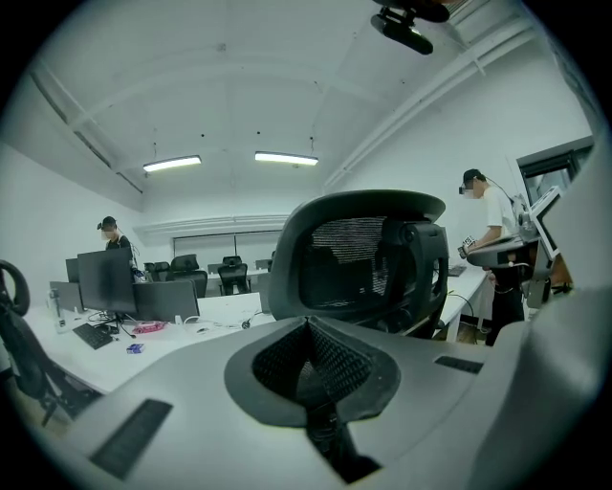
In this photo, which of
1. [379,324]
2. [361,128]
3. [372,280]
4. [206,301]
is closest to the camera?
[379,324]

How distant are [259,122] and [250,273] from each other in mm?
3023

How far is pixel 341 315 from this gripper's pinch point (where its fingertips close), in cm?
7.9

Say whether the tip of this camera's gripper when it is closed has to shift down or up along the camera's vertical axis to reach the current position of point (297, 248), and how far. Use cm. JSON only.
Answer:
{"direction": "up", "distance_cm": 5.1}

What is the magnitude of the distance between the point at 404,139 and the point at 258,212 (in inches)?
131.13

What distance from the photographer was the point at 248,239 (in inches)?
147.98

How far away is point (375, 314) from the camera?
0.534ft

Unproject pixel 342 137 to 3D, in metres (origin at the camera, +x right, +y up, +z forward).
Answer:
(0.792, 2.360, 2.643)

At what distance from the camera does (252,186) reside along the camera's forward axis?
3.41 meters

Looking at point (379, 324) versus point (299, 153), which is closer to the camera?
point (379, 324)

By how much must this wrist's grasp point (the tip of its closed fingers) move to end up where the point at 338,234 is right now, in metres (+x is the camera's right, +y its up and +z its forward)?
(0.030, 0.067, 0.057)

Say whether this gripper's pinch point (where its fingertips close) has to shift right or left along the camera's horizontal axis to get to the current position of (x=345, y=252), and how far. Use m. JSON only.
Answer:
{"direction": "right", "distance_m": 0.041}

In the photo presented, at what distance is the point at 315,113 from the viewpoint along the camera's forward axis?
2.02 metres

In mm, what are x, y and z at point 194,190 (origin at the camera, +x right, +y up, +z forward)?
(-2764, 1377, 2938)

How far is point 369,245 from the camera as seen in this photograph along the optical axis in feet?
0.56

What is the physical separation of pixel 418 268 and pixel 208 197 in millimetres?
4062

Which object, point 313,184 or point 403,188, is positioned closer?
point 403,188

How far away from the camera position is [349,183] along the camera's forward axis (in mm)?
3278

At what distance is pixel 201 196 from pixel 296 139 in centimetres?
262.7

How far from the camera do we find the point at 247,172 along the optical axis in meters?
3.40

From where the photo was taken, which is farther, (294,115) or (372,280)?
(294,115)

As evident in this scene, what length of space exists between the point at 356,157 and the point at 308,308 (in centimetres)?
318.0

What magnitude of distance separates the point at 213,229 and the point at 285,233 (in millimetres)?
3701

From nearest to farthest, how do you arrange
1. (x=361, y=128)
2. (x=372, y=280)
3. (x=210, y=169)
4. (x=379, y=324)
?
1. (x=379, y=324)
2. (x=372, y=280)
3. (x=361, y=128)
4. (x=210, y=169)

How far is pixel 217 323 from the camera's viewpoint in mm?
654

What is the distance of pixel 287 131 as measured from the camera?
2.39 metres

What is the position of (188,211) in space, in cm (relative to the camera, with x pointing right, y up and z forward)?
(-287.1, 84.3, 292.7)
